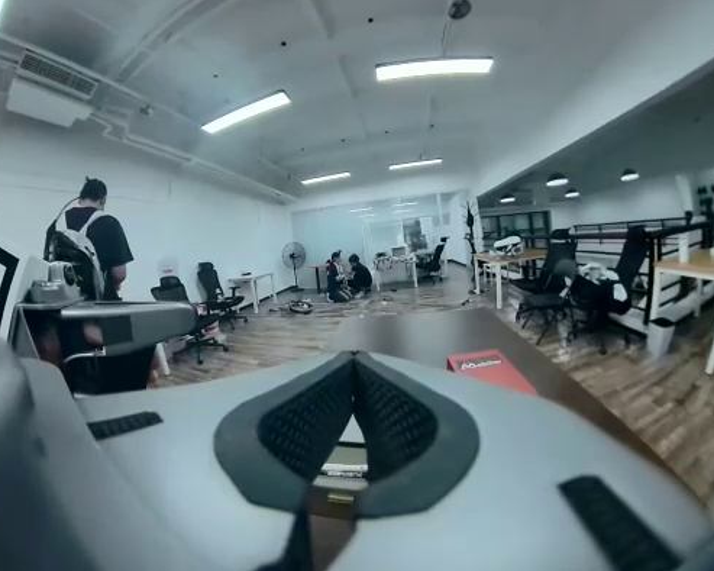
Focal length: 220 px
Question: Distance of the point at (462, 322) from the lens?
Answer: 0.97m

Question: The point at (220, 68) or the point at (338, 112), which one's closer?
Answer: the point at (220, 68)

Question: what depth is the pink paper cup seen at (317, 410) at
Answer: I don't see the pink paper cup anywhere in the frame.

